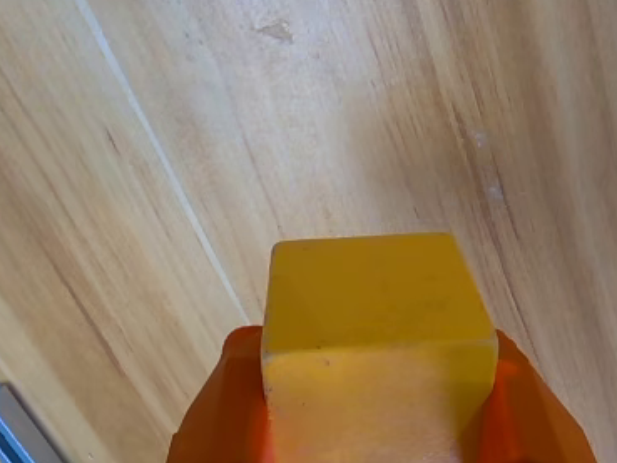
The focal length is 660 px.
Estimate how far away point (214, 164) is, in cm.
22.1
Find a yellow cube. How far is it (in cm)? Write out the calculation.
Pixel: (378, 341)
Opposite edges: (263, 375), (493, 367)
Apparent span = sqrt((493 - 263)**2 + (375 - 367)**2) = 230 px
Real span ~ 4.1 cm
Distance = focal length * real span / apparent span = 660 * 4.1 / 230 = 11.8 cm
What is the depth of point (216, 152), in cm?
21.9
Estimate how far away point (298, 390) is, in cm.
11.8
